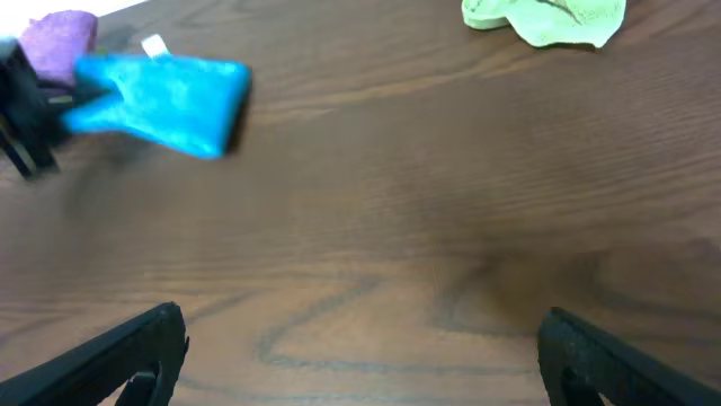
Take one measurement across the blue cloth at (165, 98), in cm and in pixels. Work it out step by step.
Physical size ≈ 15.8 cm
Opposite edges: (77, 80), (235, 113)
Size in pixels = sqrt((235 - 77)^2 + (113 - 80)^2) = 161 px
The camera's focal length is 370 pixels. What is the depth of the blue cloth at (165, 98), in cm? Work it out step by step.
Depth = focal length * physical size / size in pixels = 370 * 15.8 / 161 = 36.3 cm
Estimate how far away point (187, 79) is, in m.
0.38
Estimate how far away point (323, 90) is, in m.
0.39
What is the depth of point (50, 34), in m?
0.49
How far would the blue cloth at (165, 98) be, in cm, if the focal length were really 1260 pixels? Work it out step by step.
Depth = focal length * physical size / size in pixels = 1260 * 15.8 / 161 = 123.7 cm
